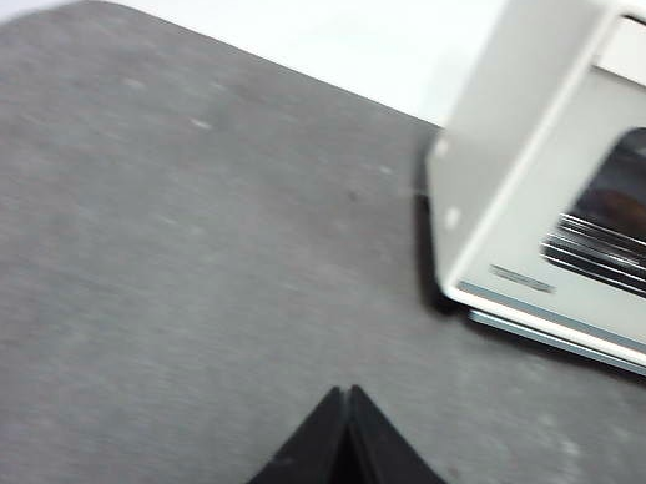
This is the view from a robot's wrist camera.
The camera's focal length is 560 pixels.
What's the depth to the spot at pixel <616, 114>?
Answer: About 27.9 cm.
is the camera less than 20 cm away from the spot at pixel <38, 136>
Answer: No.
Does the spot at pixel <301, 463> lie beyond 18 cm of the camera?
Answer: No.
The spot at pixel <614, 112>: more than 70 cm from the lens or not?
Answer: No.
